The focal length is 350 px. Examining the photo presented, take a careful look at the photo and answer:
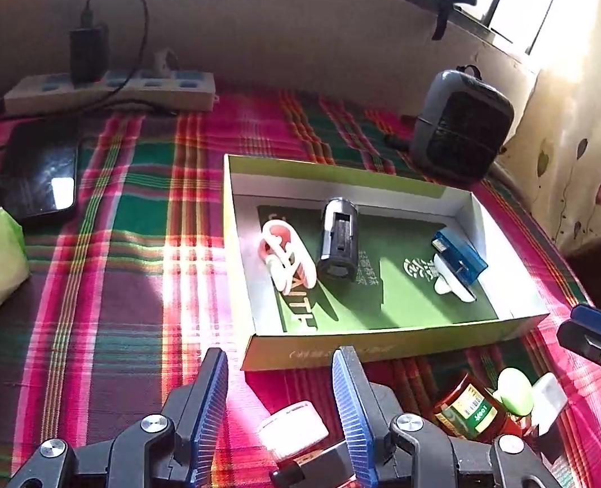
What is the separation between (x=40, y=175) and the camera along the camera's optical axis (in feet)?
0.682

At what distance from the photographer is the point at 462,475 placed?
61 millimetres

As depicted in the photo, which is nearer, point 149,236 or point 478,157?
point 149,236

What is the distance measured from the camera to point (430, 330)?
0.568 ft

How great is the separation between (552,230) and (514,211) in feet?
0.595

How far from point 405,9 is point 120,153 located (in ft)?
1.447

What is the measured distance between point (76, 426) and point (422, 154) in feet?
1.353

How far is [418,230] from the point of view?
0.297 meters

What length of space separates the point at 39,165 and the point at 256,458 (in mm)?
259

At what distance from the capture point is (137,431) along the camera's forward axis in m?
0.067

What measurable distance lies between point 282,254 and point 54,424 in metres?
0.154

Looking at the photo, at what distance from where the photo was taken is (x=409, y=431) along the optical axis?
0.073 meters

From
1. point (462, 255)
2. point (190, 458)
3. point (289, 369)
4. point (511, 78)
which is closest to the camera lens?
point (190, 458)

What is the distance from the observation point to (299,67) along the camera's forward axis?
45.7 cm

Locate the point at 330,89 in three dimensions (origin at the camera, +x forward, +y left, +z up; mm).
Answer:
(491, -48, 234)

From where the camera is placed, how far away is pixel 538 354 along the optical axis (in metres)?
0.234

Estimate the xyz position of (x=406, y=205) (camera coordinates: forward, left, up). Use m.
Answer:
(0.307, -0.097, 0.036)

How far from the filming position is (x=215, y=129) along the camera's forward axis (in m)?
0.330

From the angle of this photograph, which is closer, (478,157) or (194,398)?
(194,398)

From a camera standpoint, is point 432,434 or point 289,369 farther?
point 289,369

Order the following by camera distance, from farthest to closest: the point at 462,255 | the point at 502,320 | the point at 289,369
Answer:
the point at 462,255
the point at 502,320
the point at 289,369

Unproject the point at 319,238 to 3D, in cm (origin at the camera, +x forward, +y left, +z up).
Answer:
(25.0, -1.4, 0.4)

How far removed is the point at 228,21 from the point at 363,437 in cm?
47.4
